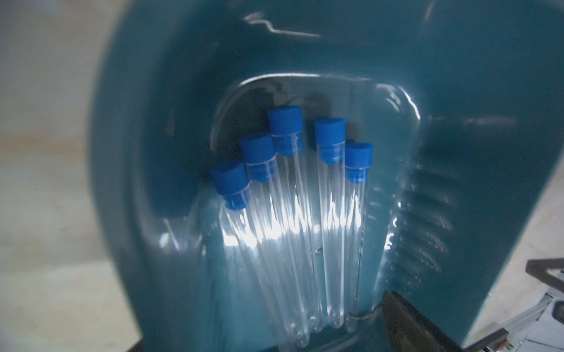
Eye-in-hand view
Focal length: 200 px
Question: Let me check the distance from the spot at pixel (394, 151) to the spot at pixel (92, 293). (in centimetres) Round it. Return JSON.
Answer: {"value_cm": 18}

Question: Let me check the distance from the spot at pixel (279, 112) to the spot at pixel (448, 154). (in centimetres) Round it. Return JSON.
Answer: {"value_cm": 11}

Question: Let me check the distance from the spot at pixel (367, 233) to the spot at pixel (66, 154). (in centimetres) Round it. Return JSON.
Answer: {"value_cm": 17}

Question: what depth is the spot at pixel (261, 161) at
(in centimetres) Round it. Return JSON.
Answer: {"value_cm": 9}

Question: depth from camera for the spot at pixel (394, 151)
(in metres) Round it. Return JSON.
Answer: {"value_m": 0.13}

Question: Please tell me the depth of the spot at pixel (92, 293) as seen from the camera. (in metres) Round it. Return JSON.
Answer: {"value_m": 0.10}

